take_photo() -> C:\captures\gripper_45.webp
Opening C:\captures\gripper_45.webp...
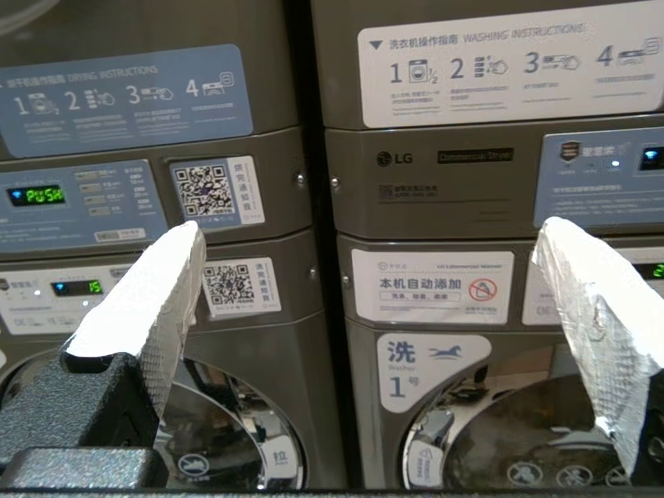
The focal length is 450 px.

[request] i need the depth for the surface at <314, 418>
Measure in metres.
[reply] 0.730 m.
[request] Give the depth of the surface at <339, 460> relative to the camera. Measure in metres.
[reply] 0.803 m.
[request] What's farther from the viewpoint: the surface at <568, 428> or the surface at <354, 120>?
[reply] The surface at <568, 428>.
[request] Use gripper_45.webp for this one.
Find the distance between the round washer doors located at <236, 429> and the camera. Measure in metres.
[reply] 0.747 m.
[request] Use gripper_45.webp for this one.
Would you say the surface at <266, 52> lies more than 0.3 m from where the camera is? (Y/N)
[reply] Y.
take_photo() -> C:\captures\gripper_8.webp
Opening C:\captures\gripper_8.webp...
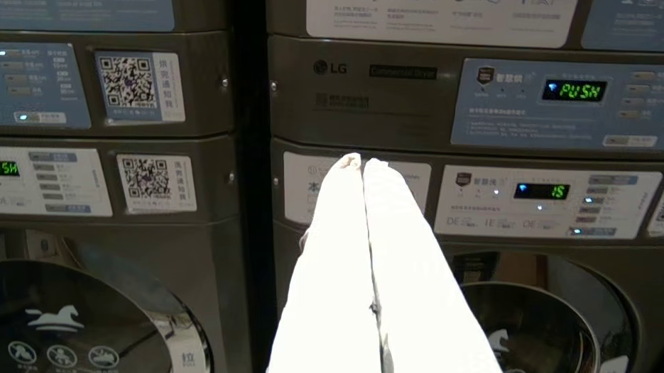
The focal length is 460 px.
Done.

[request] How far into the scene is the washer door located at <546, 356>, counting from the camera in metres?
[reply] 0.781 m.
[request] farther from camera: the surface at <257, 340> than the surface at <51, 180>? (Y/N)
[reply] Y.
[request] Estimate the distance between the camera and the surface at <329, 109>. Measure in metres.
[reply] 0.567 m.
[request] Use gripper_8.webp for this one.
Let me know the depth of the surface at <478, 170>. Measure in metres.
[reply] 0.596 m.
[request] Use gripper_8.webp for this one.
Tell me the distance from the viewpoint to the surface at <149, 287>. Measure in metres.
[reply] 0.725 m.
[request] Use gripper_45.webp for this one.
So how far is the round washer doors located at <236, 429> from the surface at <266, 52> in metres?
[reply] 0.581 m.
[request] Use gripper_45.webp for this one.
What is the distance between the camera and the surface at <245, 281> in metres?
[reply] 0.597 m.
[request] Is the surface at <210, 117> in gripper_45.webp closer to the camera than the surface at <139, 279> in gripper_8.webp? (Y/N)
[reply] Y.
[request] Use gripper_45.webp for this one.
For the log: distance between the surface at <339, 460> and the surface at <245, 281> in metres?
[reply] 0.412 m.
